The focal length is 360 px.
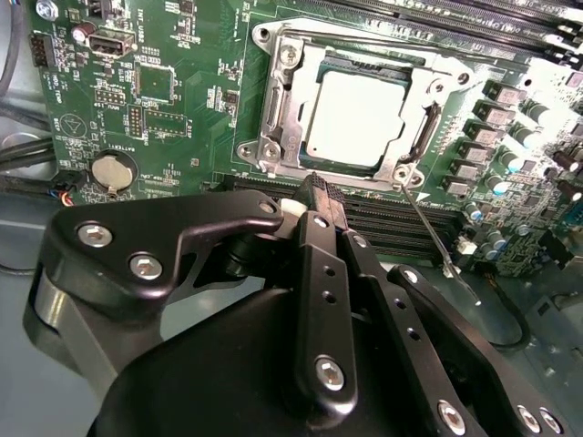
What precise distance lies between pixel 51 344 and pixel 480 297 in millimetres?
233

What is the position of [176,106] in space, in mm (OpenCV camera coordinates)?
(-54, -52, 170)

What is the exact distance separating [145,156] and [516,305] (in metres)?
0.23

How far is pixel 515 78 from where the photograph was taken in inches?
6.59

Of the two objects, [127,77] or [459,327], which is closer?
[459,327]

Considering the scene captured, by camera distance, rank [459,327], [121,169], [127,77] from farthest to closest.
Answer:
[121,169]
[127,77]
[459,327]

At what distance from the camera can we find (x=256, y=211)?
11.0 cm

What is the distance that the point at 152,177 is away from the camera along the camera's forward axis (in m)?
0.19

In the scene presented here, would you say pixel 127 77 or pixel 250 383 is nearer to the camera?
pixel 250 383

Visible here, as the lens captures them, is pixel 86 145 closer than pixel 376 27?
No

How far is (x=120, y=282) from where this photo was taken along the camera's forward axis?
6.8 centimetres

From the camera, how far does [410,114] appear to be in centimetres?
16.9

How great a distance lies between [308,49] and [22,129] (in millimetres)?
158

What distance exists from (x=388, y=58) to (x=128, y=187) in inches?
5.71

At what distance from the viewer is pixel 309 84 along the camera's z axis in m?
0.16

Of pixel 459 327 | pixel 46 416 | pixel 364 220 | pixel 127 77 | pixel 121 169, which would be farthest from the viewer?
pixel 364 220

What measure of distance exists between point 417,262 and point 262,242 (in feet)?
0.52

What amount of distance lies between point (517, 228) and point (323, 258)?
18.0 centimetres

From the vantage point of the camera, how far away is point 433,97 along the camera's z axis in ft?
0.55

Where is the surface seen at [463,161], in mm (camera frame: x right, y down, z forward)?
(91, -29, 189)

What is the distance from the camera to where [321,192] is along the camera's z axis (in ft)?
0.48

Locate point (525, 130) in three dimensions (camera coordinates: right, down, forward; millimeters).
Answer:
(118, -43, 180)

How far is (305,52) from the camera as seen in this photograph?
0.497ft
